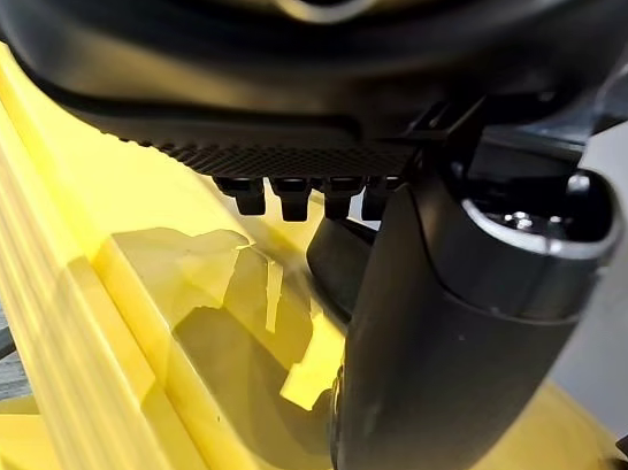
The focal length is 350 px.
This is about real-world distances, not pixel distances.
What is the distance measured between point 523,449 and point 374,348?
179mm

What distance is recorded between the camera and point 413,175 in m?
0.06

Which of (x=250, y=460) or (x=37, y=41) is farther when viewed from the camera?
(x=250, y=460)

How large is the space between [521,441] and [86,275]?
0.23 m

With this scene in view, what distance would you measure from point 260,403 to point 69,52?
9.9 centimetres

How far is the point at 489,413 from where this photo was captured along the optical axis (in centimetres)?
5.9

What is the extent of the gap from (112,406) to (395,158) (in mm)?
105

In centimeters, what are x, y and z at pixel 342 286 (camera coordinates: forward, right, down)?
(17.3, 1.4, 2.6)

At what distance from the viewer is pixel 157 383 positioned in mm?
103

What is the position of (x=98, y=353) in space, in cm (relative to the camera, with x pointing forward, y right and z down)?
(10.6, -6.6, 3.6)

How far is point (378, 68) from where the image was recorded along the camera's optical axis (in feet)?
0.15

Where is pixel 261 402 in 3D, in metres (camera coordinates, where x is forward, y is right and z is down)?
(0.107, -0.016, 0.053)

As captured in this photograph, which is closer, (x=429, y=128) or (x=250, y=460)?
(x=429, y=128)

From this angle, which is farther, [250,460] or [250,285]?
[250,285]

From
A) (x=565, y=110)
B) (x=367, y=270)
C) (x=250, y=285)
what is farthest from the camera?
(x=250, y=285)

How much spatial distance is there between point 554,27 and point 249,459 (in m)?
0.11

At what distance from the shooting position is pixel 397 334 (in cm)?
6.0

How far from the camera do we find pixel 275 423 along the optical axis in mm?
104

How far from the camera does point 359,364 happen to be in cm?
6.9

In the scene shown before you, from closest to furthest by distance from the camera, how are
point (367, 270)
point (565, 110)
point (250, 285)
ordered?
point (565, 110) < point (367, 270) < point (250, 285)

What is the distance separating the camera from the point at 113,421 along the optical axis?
101mm

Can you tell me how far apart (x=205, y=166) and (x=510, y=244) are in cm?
6.7

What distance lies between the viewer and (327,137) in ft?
0.20
